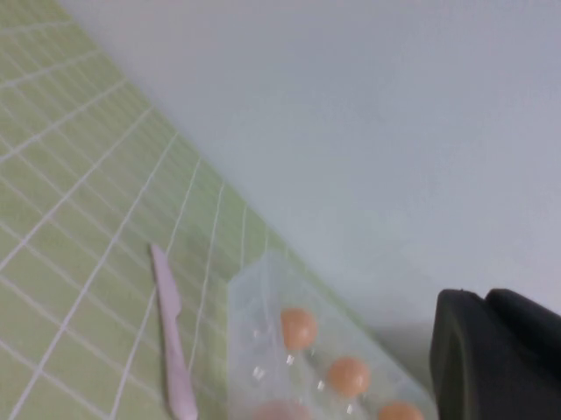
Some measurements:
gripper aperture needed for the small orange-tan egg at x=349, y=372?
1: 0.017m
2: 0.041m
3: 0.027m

2: 0.041m

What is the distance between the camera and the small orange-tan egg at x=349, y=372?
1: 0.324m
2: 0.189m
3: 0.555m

3: 0.555m

